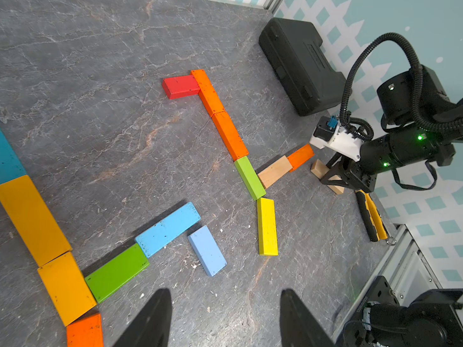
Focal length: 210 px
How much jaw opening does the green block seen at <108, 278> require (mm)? 29
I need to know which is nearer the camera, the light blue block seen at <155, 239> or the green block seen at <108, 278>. green block
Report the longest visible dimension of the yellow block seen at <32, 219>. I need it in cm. 8.9
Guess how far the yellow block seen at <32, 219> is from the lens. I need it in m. 0.218
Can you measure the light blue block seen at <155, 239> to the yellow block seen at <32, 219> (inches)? 4.9
